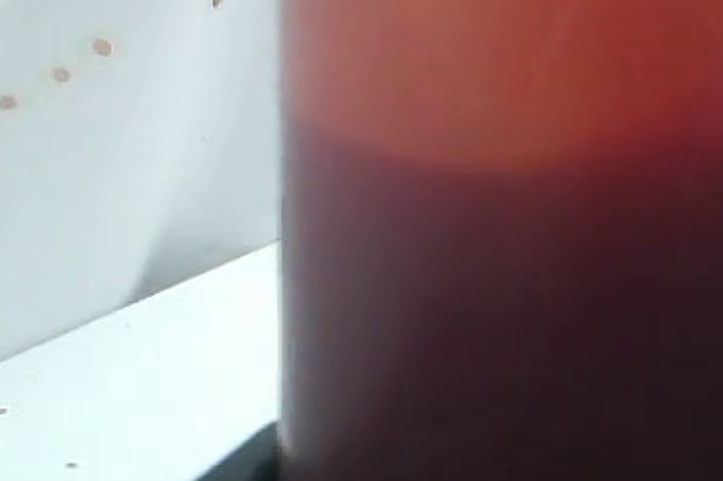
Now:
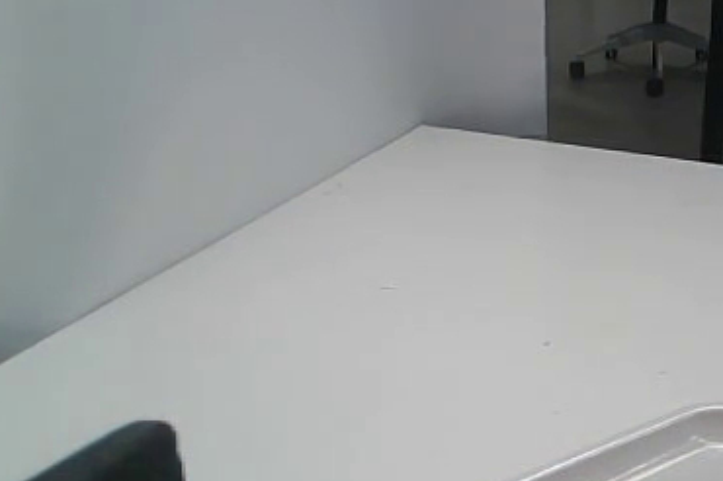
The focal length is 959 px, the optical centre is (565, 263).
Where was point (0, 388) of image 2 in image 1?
[201, 296]
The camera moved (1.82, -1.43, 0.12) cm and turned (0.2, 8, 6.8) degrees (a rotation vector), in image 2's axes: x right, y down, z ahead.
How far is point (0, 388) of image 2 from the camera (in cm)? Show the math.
Match in image 1: (201, 296)
Lens distortion: too large to triangulate
Depth: about 43.6 cm
